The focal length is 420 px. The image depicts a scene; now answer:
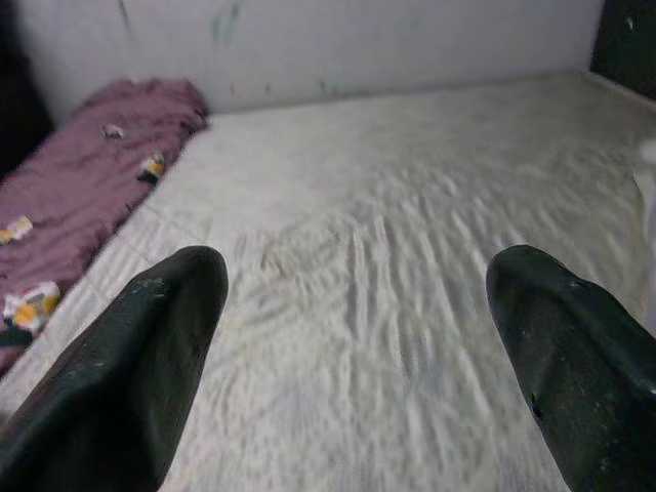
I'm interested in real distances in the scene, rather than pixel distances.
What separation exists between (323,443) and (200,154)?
896mm

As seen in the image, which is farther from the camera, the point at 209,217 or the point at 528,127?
the point at 528,127

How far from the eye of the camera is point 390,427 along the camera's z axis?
1.425ft

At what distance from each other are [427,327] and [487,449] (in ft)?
0.54

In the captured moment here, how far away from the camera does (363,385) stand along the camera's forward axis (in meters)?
0.48

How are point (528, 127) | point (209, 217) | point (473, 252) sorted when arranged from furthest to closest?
point (528, 127), point (209, 217), point (473, 252)

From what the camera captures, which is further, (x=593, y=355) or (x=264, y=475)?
(x=264, y=475)

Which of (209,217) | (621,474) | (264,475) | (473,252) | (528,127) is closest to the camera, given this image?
(621,474)

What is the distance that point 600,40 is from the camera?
1.20m

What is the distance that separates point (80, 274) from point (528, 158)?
897 millimetres

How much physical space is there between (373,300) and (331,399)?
165 millimetres

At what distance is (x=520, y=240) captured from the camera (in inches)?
26.11

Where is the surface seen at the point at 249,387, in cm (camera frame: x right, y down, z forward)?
(-9.8, 17.0, 49.9)

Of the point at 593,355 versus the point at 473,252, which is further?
the point at 473,252

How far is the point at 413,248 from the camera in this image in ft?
2.22

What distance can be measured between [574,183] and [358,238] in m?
0.42

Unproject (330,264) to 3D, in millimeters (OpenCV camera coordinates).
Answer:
(-2, 32, 672)

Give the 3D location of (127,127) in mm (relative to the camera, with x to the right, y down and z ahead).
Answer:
(-591, -340, 1210)

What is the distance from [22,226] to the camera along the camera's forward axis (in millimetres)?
876

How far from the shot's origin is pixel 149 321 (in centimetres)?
6.6

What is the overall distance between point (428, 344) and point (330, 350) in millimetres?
122

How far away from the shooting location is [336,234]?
738 millimetres

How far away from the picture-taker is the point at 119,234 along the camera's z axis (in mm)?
837
